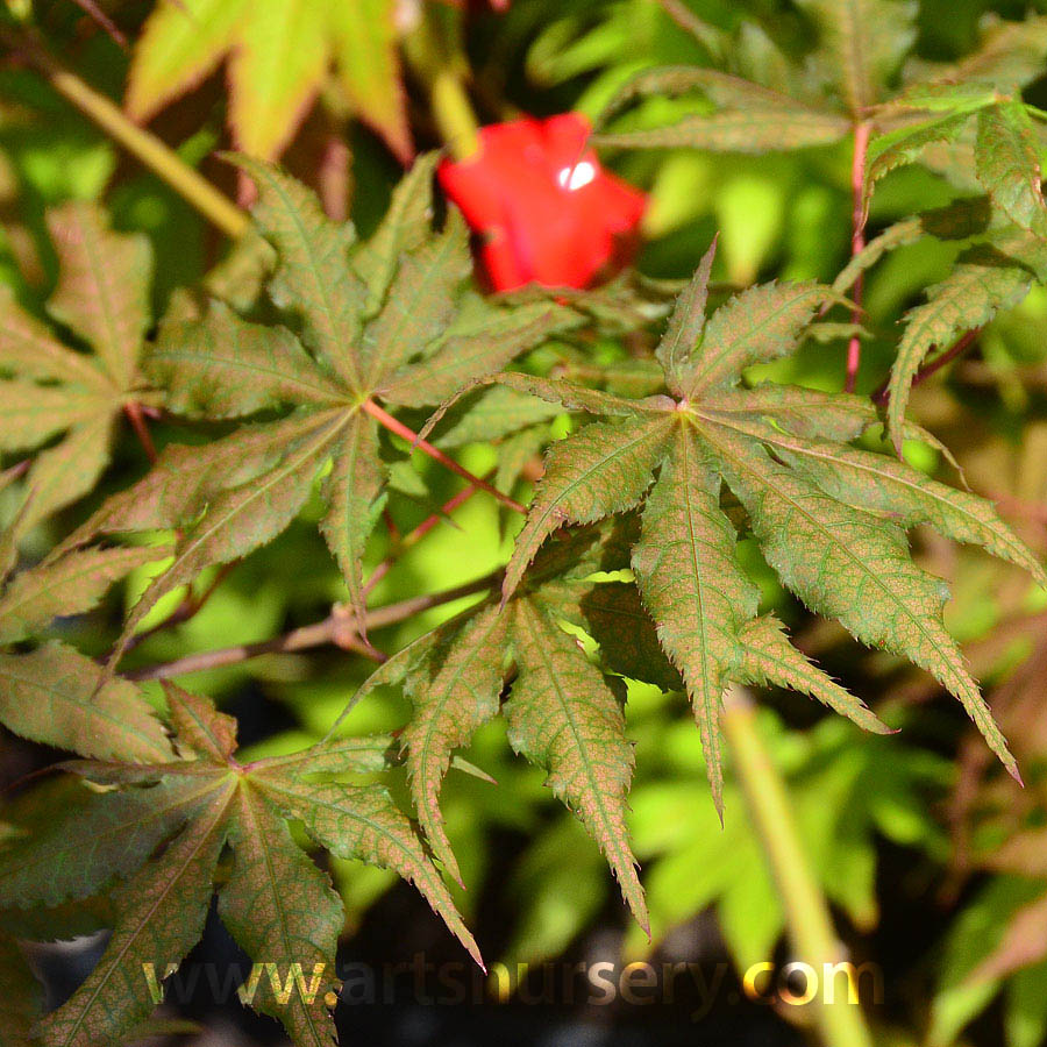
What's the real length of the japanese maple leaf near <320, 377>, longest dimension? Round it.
7 centimetres
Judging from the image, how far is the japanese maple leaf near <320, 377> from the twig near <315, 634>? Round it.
3 centimetres
